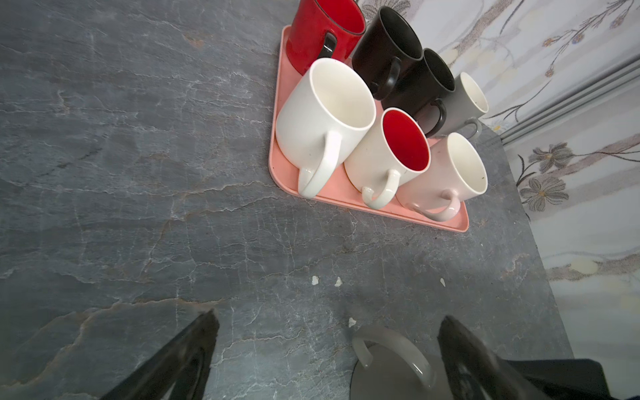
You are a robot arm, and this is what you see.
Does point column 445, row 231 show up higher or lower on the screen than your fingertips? Point column 445, row 231 is higher in the camera image.
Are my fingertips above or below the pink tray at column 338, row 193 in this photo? In the photo, the fingertips are below the pink tray at column 338, row 193.
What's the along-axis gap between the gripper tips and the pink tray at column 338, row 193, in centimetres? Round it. About 20 cm along the axis.
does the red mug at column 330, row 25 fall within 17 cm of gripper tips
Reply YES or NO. NO
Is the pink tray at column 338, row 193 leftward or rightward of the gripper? I'm going with right.
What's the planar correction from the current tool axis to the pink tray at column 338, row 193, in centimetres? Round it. The gripper should go 2 cm right and 4 cm down.
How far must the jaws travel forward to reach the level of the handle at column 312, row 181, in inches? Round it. 5 in more.
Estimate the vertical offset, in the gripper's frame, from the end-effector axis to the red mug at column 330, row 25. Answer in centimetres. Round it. The up/down move of the end effector in its own frame that lines it up with the red mug at column 330, row 25 is 14 cm up.
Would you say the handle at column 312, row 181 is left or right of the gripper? For the handle at column 312, row 181, it's left.
